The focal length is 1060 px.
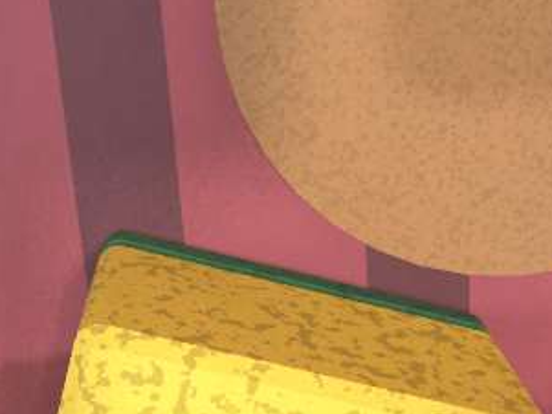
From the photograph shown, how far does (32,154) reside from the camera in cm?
15.8

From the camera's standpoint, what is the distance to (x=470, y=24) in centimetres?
15.2

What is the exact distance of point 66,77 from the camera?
155 millimetres

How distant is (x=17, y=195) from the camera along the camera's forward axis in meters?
0.159

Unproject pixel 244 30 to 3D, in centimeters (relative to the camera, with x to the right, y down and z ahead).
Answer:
(-0.4, -2.5, 15.0)

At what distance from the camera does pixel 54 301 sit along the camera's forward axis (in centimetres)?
16.4

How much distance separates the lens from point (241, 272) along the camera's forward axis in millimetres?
159

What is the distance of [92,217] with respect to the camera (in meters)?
0.161

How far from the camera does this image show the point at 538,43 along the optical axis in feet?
0.504

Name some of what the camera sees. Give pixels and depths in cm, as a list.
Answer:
- coaster (521,19): 15.3 cm
